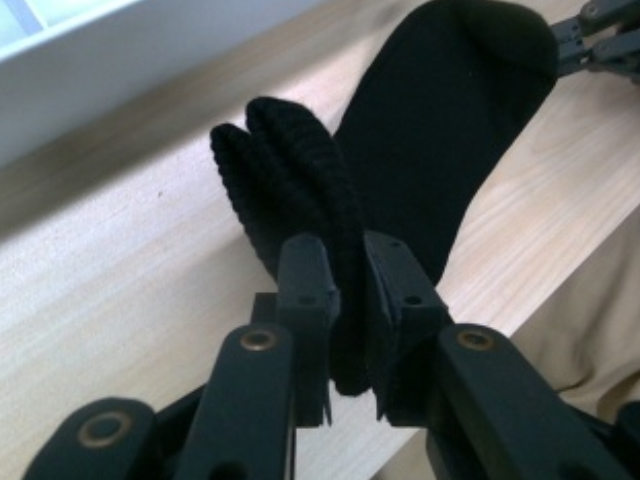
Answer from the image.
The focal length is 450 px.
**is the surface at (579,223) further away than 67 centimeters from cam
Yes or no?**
no

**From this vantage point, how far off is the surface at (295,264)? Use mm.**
I'd say 90 millimeters.

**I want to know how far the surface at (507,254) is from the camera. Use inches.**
Somewhere near 10.0 inches.

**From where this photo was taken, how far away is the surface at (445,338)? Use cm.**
It's 7.2 centimeters away.

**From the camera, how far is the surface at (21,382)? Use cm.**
Approximately 16.3 centimeters.

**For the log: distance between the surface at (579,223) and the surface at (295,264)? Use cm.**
24.4 centimeters

